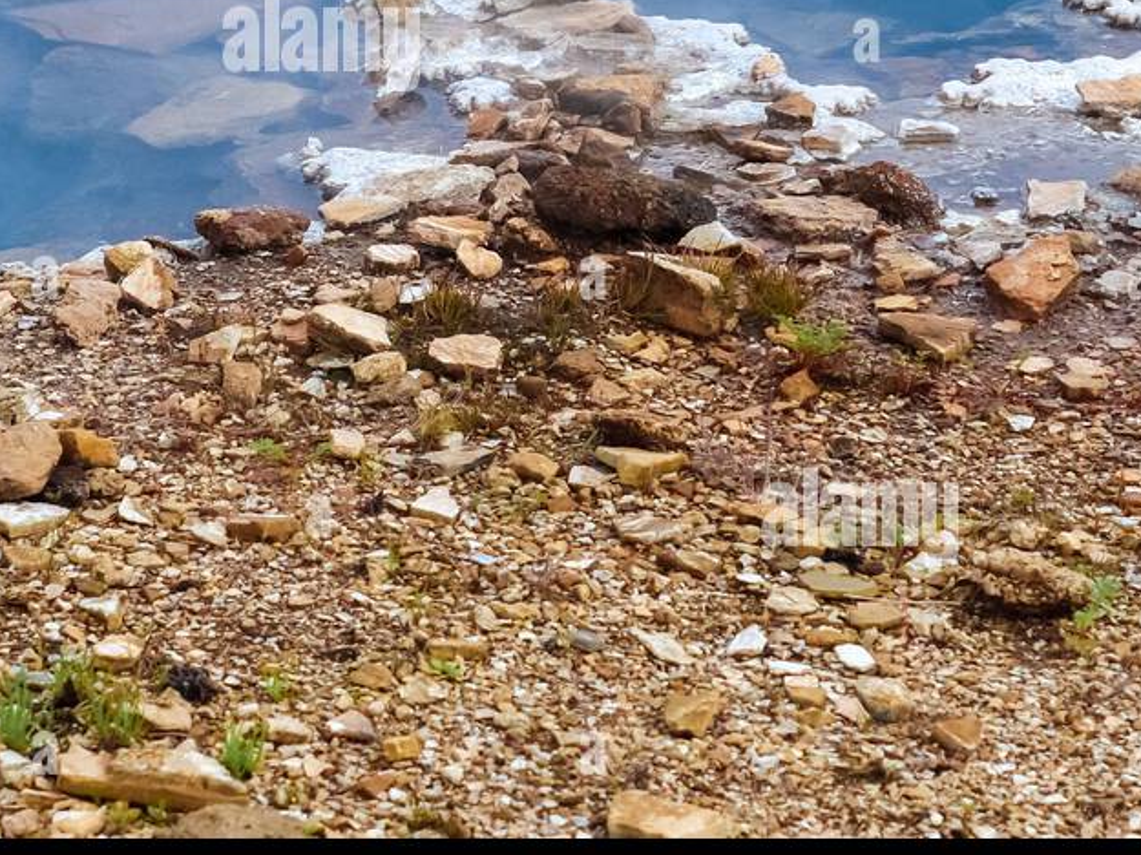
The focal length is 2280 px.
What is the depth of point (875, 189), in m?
5.88
